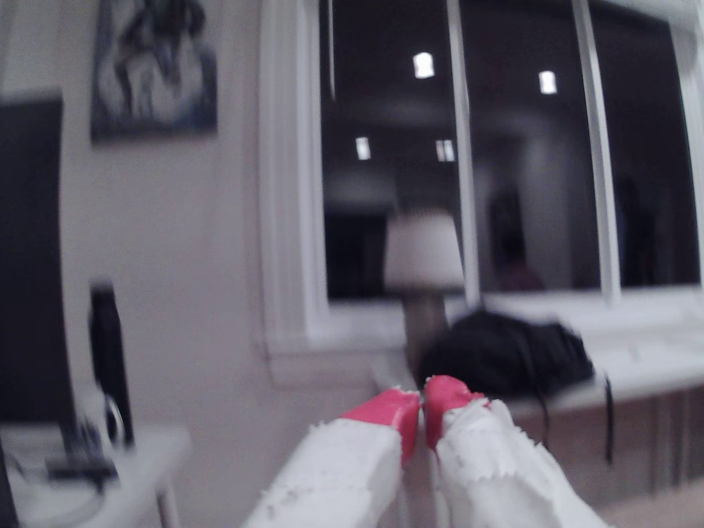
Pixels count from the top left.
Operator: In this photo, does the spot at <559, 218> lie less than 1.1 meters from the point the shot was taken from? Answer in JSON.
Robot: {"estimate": false}
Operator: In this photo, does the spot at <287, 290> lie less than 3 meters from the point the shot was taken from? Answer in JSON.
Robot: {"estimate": true}
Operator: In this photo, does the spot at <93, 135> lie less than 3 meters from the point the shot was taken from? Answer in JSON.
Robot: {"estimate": true}
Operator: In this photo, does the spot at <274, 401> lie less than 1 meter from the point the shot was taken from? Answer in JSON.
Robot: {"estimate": false}
